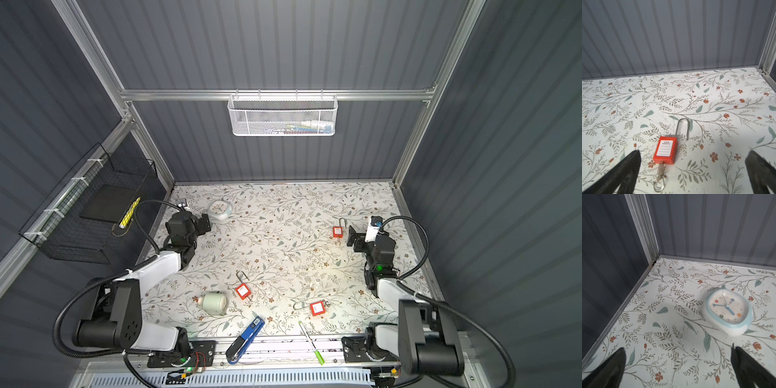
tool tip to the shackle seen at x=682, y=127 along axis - 0.149 metres.
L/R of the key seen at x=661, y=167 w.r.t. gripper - Left.
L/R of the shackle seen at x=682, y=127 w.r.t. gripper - Left.
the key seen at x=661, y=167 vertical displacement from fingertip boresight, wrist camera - 0.125 metres down.
